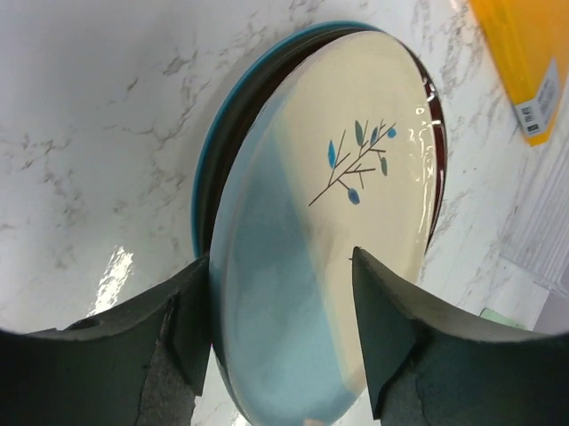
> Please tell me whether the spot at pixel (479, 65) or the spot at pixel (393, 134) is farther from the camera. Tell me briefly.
The spot at pixel (479, 65) is farther.
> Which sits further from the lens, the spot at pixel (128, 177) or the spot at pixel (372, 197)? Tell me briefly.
Probably the spot at pixel (372, 197).
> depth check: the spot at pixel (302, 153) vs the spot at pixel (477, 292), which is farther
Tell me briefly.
The spot at pixel (477, 292) is the farther one.
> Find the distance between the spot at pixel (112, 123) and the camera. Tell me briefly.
Looks like 15.0 centimetres.
